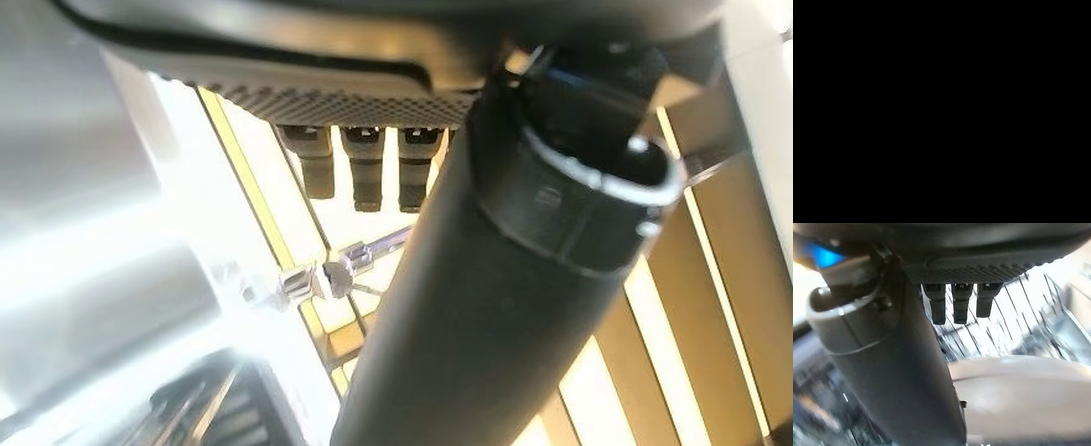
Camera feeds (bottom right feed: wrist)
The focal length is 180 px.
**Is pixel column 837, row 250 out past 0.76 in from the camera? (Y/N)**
Y

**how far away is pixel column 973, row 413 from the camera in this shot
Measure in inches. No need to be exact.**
7 in

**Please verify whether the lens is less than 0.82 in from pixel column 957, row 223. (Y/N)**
N

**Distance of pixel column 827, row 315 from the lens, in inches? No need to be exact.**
2 in

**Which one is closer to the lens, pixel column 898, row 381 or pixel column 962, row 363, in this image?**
pixel column 898, row 381

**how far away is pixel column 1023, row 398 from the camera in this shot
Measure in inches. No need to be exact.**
6 in

